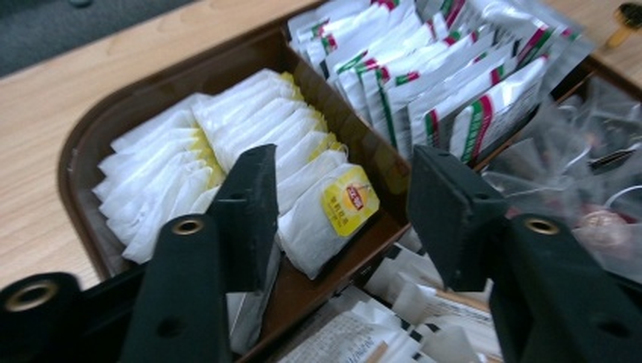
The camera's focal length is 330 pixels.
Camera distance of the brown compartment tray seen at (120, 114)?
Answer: 0.15 meters.
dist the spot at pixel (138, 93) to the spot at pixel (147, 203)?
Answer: 0.05 meters.
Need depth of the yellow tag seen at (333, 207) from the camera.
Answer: 0.17 meters.
